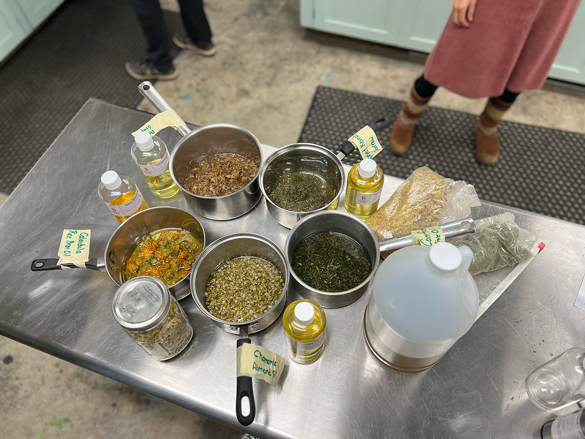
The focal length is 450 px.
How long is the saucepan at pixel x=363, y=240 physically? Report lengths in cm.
33.0
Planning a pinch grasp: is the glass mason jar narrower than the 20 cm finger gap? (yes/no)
yes
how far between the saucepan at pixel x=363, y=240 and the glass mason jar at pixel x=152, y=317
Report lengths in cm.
38.2
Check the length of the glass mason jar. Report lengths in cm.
13.3
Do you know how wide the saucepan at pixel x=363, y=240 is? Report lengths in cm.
14.6
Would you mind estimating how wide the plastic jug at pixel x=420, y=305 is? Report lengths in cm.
15.0
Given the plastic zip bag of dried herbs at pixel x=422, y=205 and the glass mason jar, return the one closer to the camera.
glass mason jar
